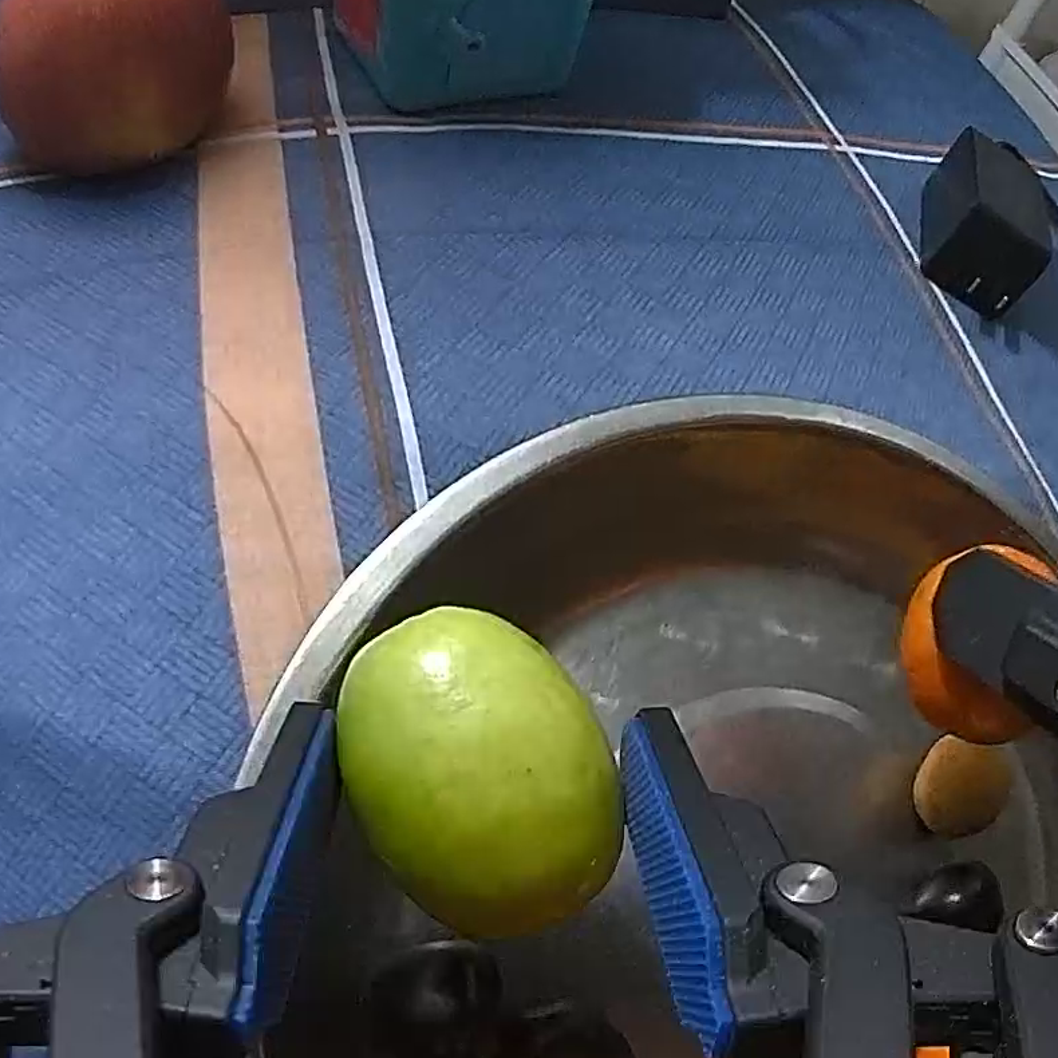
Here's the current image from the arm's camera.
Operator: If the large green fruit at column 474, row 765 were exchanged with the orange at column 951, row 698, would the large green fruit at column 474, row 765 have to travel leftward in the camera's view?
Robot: no
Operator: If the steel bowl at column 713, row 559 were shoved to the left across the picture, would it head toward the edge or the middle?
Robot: the middle
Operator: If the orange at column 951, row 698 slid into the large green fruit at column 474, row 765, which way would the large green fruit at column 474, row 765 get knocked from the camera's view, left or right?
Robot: left
